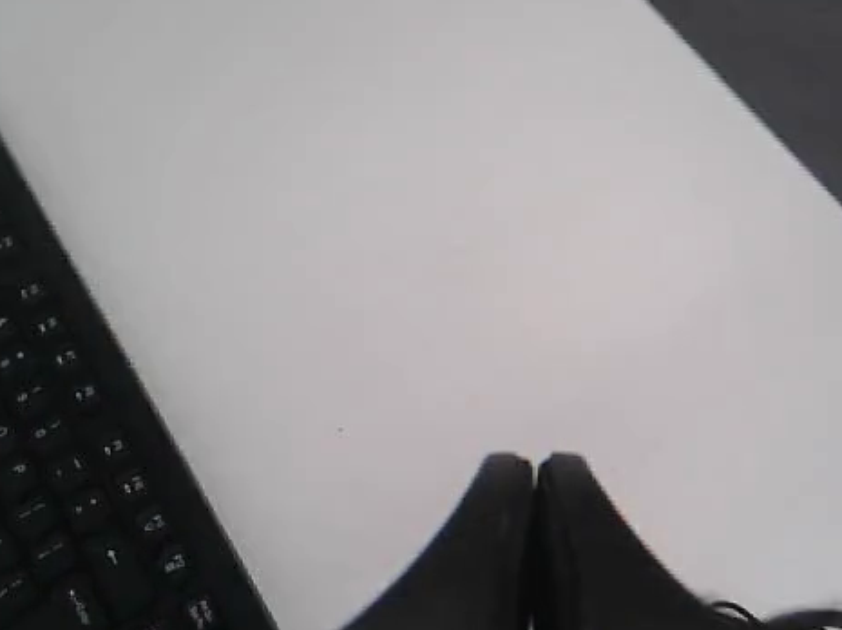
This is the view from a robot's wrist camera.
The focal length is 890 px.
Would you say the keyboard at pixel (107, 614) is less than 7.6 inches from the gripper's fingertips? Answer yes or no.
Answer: no
